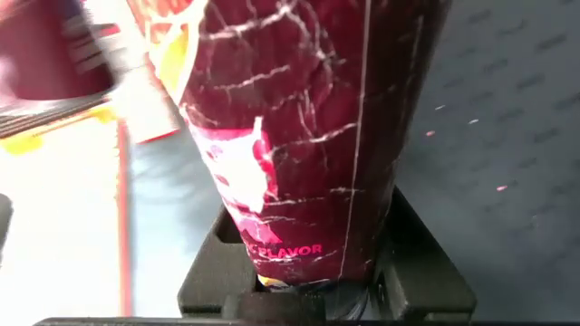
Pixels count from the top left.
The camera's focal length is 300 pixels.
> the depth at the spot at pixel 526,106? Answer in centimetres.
Looks like 18.7cm.
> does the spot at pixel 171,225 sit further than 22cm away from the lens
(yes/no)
yes
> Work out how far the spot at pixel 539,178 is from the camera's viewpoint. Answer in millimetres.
193mm, roughly.
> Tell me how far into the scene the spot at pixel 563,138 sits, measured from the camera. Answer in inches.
Roughly 6.8in.
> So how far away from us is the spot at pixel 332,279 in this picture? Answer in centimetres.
I'd say 7.9cm.
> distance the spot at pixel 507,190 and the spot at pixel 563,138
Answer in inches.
It's about 2.1in.
